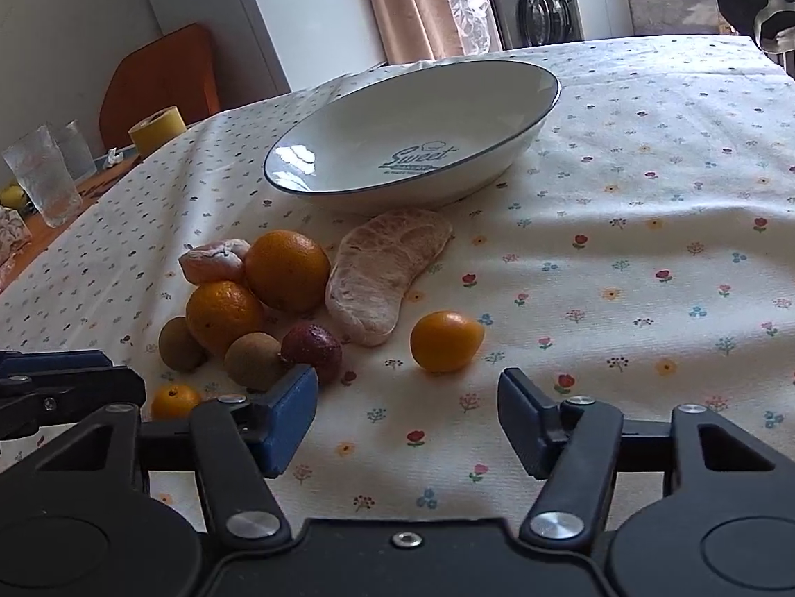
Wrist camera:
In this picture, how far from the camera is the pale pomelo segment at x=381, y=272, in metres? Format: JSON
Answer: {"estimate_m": 0.240}
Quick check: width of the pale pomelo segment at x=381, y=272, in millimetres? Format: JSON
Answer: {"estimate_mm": 40}
